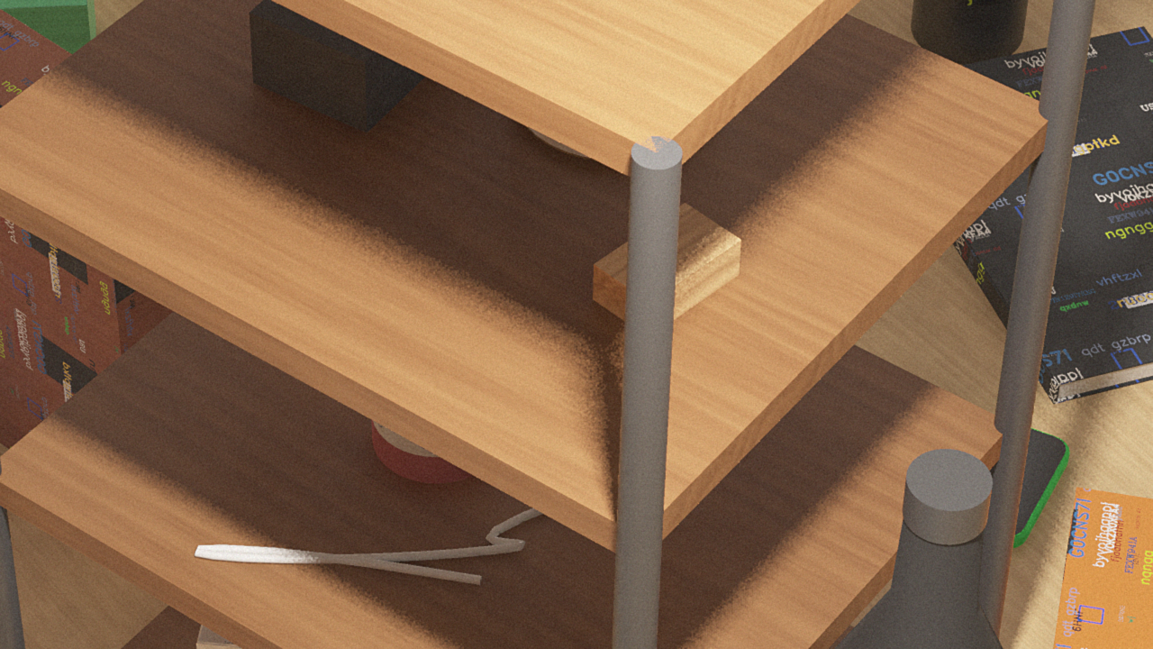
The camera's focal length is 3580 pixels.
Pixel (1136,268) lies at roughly 175 centimetres from the camera.
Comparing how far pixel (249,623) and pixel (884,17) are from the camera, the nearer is pixel (249,623).
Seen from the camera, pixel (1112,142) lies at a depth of 182 centimetres.
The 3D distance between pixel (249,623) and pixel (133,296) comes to 22 centimetres.
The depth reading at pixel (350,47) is 129 centimetres.
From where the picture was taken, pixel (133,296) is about 153 centimetres away.
